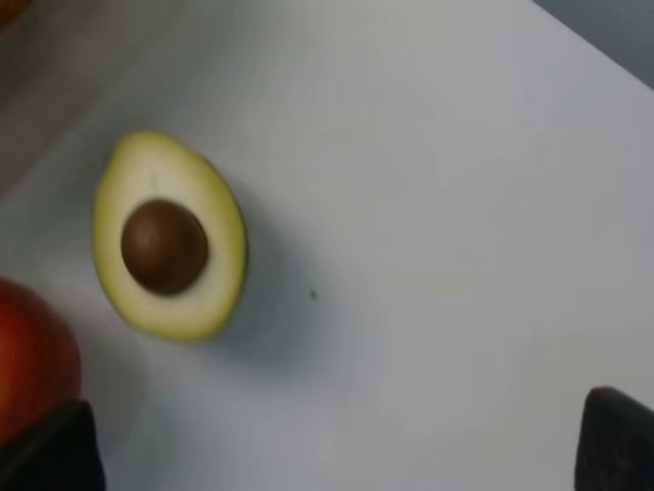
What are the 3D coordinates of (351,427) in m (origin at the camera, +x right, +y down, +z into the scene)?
(0.012, 0.081, 0.282)

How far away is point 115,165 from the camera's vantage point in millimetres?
249

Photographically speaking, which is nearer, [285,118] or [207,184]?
[207,184]

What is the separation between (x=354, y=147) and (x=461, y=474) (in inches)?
6.26

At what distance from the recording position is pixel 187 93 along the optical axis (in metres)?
0.29

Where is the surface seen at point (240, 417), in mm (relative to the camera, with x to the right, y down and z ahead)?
(-38, 76, 279)

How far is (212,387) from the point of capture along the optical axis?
0.914 feet

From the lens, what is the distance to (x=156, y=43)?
29.0cm

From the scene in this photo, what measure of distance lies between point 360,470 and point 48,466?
20.7cm

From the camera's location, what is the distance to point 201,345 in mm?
280

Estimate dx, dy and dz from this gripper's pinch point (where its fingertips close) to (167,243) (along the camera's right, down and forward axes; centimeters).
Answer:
(-6.5, -3.3, 11.4)

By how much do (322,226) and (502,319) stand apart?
9.6 cm

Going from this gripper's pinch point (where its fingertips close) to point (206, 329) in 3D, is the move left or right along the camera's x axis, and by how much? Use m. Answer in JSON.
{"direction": "left", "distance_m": 0.050}

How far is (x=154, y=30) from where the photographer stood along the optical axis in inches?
11.42

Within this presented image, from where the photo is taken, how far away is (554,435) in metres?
0.29

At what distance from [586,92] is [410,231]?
11.2 centimetres

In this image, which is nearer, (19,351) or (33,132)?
(19,351)

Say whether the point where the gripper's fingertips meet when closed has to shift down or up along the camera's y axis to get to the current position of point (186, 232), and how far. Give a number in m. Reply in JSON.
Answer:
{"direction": "up", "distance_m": 0.037}

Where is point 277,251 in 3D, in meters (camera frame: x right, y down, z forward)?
(-0.022, 0.001, 0.286)

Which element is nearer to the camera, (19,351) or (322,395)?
(19,351)

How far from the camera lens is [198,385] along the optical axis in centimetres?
27.8

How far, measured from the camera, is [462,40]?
0.30 metres

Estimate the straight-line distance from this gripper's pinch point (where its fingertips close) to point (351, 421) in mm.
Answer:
170

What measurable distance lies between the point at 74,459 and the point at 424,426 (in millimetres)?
208

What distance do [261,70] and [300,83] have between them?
0.065 ft
